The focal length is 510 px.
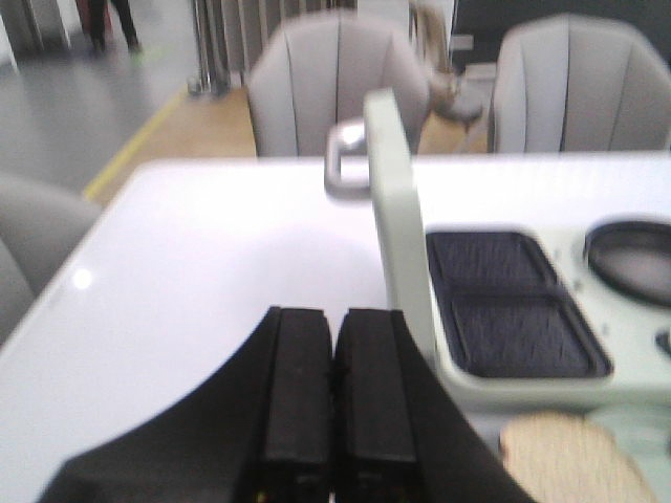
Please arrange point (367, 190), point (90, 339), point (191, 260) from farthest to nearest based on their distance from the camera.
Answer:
point (191, 260), point (90, 339), point (367, 190)

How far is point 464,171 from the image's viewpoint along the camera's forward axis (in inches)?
36.81

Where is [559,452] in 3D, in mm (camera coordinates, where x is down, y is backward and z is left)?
(176, -407, -175)

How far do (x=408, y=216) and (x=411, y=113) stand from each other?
1.114 metres

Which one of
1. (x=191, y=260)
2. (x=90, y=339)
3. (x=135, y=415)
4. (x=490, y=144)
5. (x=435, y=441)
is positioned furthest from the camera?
(x=490, y=144)

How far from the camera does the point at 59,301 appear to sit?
633 millimetres

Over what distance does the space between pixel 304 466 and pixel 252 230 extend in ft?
2.315

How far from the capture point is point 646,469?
422mm

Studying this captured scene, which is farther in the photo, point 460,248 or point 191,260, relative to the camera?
point 191,260

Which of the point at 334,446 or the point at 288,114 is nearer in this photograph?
the point at 334,446

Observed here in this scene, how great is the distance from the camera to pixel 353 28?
144.1cm

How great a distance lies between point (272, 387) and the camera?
0.085 meters

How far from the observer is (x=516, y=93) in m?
1.330

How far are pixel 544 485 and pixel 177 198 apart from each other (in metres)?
0.673

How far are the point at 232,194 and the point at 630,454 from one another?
2.141 ft

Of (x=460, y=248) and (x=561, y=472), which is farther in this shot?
(x=460, y=248)

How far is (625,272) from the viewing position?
1.862 ft

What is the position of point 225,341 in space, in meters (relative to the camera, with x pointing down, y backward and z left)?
(0.125, -0.568, 0.122)

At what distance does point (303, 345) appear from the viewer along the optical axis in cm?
9.7

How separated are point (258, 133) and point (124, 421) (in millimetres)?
1074

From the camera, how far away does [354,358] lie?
93mm

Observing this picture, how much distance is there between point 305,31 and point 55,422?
120.0cm

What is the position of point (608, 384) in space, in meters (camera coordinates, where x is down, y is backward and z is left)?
(0.130, -0.433, -0.227)
